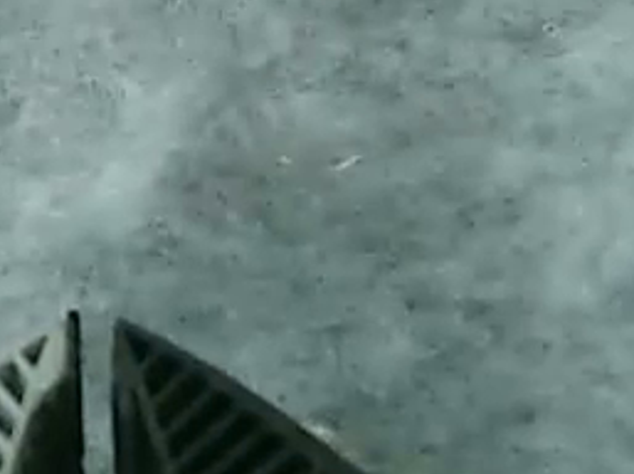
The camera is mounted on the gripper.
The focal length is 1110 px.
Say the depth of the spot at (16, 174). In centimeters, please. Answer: 14.7
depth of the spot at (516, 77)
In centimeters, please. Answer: 15.0
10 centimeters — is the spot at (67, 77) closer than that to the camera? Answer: No
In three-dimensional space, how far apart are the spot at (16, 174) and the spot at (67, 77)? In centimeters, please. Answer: 1.5
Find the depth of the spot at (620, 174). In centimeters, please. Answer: 14.7
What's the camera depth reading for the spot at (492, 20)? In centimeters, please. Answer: 15.1
